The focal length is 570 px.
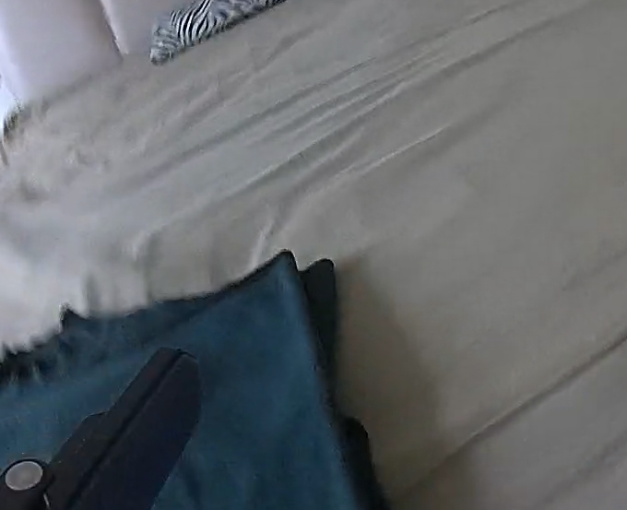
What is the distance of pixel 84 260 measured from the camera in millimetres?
578

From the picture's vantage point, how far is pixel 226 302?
0.377 m

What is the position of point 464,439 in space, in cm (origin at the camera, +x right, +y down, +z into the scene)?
(6.3, 8.3, 24.1)

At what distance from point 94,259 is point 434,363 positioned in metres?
0.408

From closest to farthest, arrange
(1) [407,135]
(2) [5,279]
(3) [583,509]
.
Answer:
(3) [583,509]
(1) [407,135]
(2) [5,279]

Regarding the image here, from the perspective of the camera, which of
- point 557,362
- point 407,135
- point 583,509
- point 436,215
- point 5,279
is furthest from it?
point 5,279

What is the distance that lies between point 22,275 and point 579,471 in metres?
0.627

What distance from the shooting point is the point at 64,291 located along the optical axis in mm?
541

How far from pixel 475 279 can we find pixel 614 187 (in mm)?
105

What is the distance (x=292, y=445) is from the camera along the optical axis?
26.2cm

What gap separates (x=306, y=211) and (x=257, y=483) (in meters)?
0.245

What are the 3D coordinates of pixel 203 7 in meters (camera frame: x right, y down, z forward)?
(-0.314, -0.631, 1.403)

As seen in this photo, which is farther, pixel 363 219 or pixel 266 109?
pixel 266 109

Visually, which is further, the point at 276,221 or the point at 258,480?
the point at 276,221

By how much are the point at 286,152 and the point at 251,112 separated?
0.580ft

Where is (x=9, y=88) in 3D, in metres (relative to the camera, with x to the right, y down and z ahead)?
(-1.075, -0.522, 1.731)

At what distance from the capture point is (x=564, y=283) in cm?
27.9

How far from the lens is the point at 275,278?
14.80 inches

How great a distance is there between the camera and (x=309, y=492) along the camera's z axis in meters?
0.236

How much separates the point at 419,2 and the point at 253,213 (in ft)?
1.673

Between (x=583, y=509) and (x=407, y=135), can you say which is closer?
(x=583, y=509)

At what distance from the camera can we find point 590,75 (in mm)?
426

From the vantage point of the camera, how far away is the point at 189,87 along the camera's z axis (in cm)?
99.4
